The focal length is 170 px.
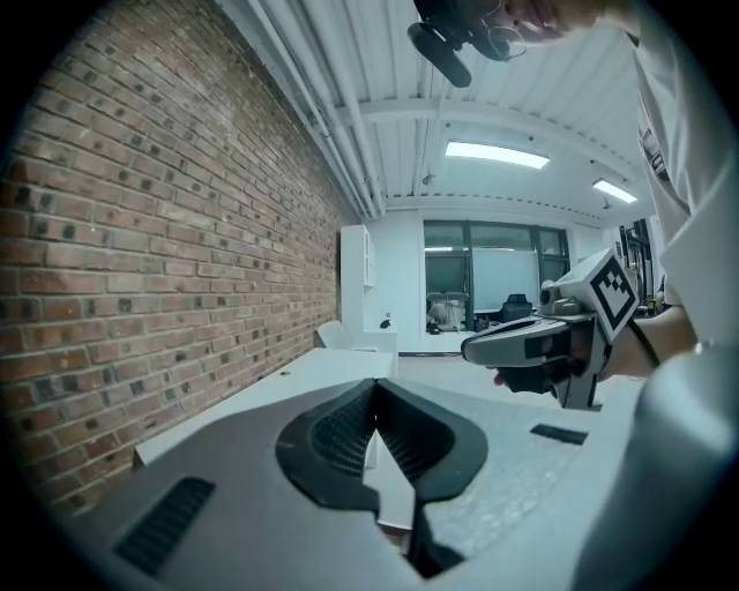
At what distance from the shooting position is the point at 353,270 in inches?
72.89

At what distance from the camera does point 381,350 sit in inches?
71.25

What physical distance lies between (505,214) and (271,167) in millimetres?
3903

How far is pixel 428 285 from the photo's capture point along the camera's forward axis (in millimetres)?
3283

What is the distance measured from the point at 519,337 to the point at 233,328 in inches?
35.32

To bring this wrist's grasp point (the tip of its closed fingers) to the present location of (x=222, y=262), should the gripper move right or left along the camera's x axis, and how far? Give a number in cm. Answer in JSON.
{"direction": "left", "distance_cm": 61.6}

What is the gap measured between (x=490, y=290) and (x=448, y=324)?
1100 mm

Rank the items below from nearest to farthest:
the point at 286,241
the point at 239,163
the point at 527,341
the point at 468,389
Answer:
the point at 527,341 → the point at 239,163 → the point at 286,241 → the point at 468,389

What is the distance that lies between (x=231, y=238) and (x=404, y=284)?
2721 mm

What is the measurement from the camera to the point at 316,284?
146.6 centimetres

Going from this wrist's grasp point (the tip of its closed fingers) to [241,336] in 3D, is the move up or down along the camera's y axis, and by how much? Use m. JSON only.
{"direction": "down", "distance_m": 0.141}

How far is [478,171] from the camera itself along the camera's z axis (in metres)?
2.051

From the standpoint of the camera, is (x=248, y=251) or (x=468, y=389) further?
(x=468, y=389)

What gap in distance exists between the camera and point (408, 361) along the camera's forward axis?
2816 millimetres

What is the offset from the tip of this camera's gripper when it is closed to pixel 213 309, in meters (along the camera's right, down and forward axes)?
(-0.621, 0.008, 0.431)

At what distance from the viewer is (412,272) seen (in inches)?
119.84

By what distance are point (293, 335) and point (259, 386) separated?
44.2cm

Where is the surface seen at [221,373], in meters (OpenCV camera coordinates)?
(-0.610, 0.324, 0.546)

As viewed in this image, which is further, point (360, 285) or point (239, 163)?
point (360, 285)

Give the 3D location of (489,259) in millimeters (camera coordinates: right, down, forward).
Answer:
(2377, -708, 3102)

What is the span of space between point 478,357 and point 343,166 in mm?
2122

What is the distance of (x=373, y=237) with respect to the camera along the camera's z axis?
10.247 ft

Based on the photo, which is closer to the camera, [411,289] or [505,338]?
[505,338]

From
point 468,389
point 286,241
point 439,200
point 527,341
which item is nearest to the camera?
point 527,341

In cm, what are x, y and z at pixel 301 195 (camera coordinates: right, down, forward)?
(-52.3, -74.8, 117.1)

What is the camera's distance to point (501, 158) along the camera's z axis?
1.265m

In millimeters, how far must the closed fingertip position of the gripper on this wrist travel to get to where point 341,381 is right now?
814
